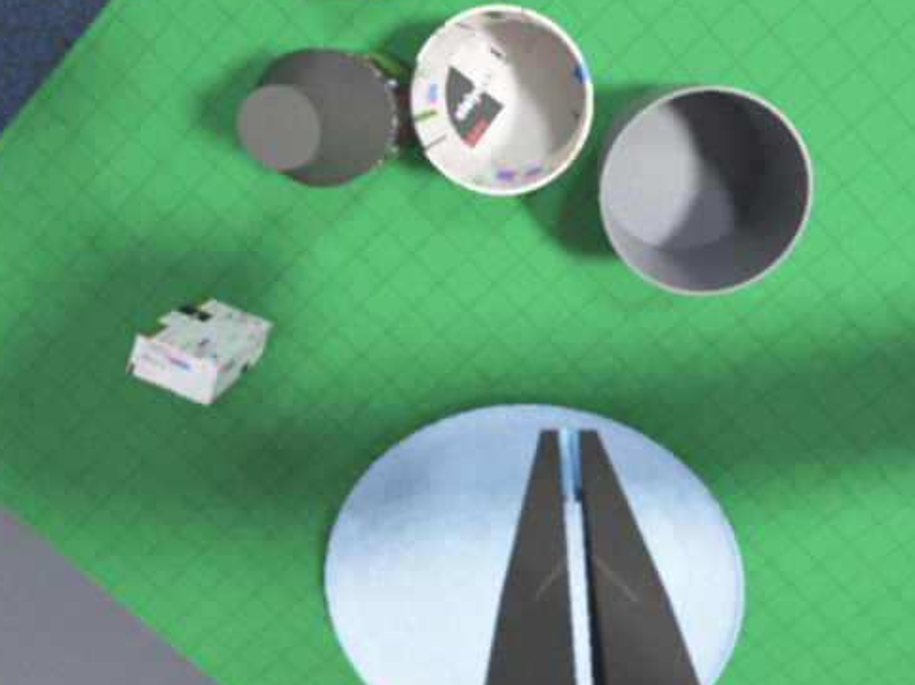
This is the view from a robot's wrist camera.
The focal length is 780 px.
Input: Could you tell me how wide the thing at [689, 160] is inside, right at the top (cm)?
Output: 8.7 cm
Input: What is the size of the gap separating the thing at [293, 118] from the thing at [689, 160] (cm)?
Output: 9.2 cm
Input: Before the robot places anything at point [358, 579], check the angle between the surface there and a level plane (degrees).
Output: 21°
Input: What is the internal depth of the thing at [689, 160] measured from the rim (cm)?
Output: 8.2 cm
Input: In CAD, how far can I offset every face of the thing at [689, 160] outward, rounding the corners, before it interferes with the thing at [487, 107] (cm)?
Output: 1.2 cm
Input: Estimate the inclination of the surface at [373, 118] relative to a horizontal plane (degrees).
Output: 62°
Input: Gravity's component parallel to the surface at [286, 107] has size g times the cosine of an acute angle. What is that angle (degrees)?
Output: 90°
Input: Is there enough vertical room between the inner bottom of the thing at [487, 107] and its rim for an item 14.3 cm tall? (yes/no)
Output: no
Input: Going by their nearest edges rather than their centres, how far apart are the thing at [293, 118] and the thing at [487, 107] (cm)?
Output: 0.7 cm
